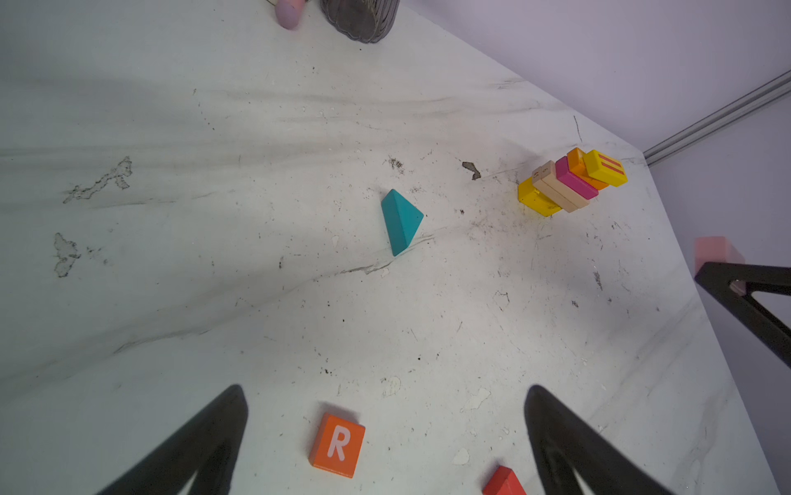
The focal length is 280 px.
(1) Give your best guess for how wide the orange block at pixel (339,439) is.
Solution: About 3.2 cm.
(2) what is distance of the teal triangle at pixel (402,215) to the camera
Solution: About 26.8 cm.
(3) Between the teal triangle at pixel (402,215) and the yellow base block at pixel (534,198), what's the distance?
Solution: About 23.6 cm.
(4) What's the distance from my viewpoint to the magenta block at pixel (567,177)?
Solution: About 35.5 cm.
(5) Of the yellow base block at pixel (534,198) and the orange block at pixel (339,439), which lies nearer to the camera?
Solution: The orange block.
